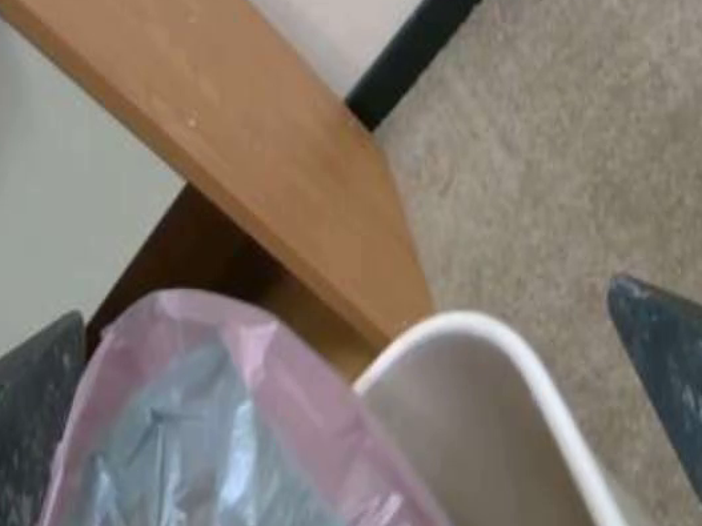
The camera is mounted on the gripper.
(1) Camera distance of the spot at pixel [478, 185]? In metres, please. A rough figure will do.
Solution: The spot at pixel [478, 185] sits about 0.67 metres away.
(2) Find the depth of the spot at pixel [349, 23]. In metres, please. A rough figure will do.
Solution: Somewhere near 0.77 metres.
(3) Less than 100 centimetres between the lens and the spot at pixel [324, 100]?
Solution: yep
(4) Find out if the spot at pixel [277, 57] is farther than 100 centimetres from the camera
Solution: nope
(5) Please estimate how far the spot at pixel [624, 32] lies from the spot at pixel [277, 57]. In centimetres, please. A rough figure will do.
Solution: Somewhere around 33 centimetres.
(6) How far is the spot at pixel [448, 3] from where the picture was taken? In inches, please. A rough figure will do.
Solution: The depth is 31 inches.
